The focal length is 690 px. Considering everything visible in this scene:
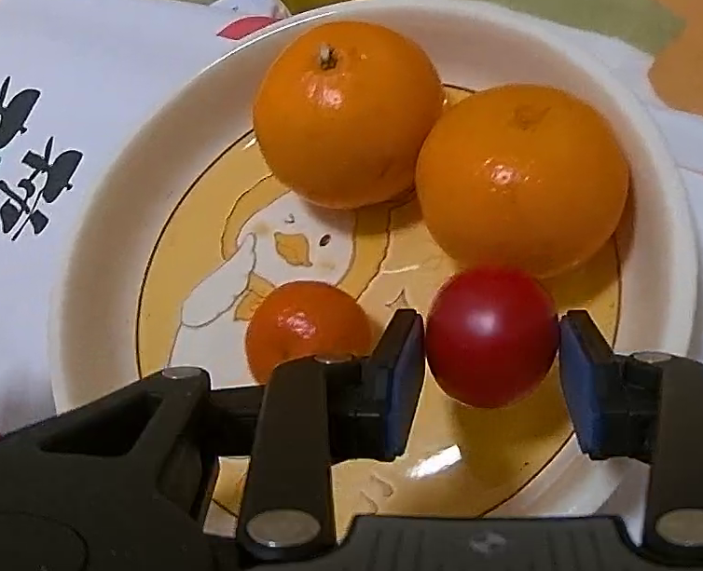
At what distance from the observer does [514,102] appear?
17.8 centimetres

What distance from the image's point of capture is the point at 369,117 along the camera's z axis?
7.69 inches

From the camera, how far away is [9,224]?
297 millimetres

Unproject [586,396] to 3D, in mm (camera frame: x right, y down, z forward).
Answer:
(35, 18, 103)

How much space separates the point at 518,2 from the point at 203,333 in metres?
0.381

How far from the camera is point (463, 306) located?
138 mm

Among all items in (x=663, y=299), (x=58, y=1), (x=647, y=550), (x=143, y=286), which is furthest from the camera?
(x=58, y=1)

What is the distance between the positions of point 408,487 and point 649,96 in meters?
0.340

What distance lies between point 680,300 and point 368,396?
9.5 centimetres

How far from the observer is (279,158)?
0.215 meters

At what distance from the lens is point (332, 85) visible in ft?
0.646

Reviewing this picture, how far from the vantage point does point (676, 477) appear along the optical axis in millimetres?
66

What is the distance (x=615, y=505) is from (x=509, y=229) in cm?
8.1

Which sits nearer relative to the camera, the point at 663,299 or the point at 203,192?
the point at 663,299

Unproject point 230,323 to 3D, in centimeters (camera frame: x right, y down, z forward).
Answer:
(-4.0, 1.3, 23.0)

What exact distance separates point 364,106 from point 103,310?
0.115 metres

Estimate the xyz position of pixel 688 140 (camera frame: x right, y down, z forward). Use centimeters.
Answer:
(12.1, -5.0, 22.5)

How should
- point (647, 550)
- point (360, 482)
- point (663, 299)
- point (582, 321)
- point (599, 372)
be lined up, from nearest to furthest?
point (647, 550) → point (599, 372) → point (582, 321) → point (663, 299) → point (360, 482)

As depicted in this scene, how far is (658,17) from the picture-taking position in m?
0.428

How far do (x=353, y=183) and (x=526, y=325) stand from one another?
89 millimetres

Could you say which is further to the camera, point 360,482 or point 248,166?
point 248,166

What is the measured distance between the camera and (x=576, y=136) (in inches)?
6.62
